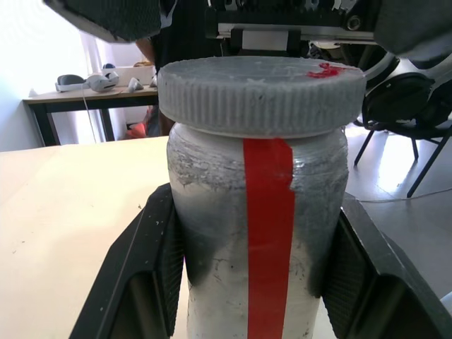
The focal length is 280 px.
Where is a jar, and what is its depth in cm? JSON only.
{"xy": [258, 141], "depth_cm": 5.7}
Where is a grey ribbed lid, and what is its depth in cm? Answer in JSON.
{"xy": [256, 97], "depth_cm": 5.3}
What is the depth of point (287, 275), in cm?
6.8
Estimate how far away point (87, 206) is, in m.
0.334
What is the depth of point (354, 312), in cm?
6.2
